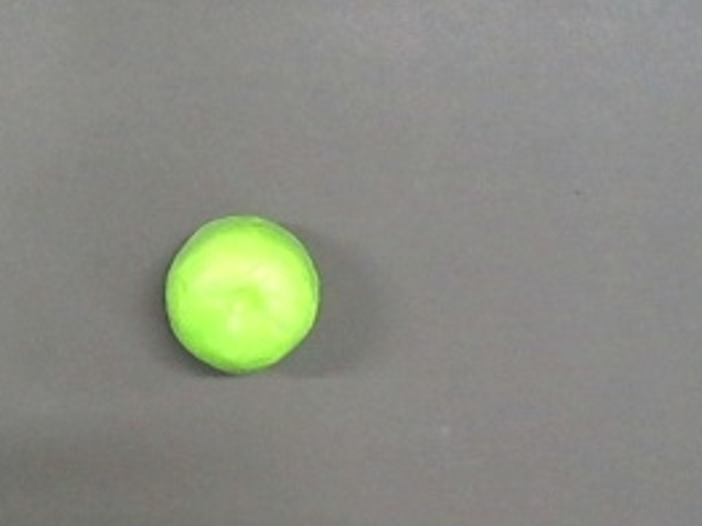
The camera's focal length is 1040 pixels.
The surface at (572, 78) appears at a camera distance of 56.3 centimeters.
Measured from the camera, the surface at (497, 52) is 55.9 centimeters away.
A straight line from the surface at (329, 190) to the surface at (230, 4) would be 10.8 centimeters long.
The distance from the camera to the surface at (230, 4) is 54.9 centimeters.
